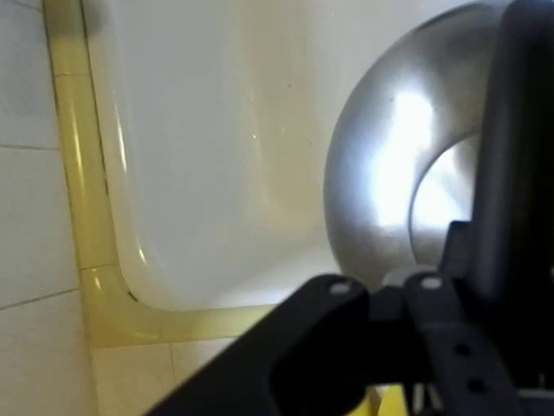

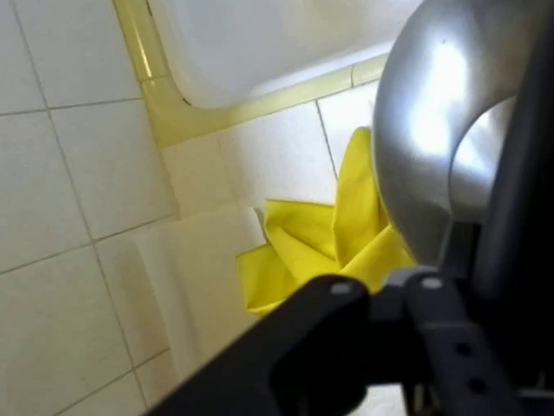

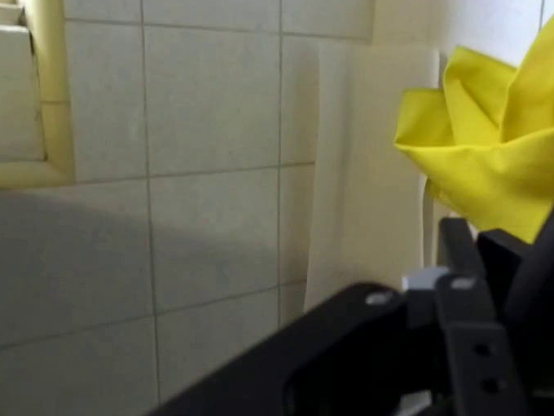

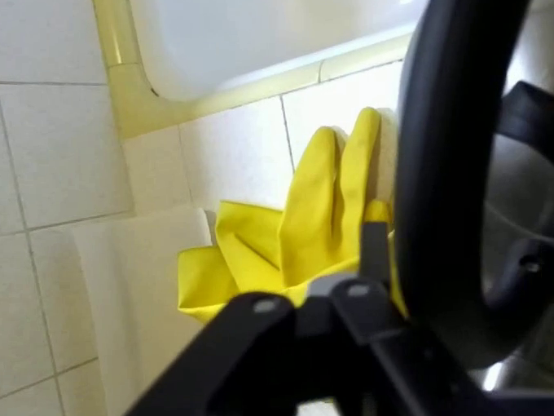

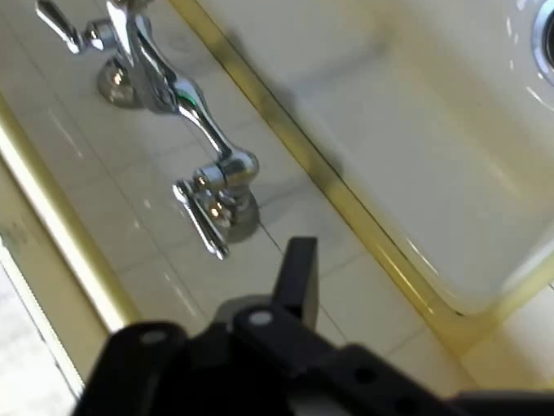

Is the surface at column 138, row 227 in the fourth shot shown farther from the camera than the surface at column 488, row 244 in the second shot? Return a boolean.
true
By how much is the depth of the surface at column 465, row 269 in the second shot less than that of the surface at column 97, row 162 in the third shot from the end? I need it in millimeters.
313 mm
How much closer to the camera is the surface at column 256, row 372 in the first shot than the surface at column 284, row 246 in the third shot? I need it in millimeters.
433 mm
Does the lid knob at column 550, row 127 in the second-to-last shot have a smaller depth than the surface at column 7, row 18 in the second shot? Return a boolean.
true
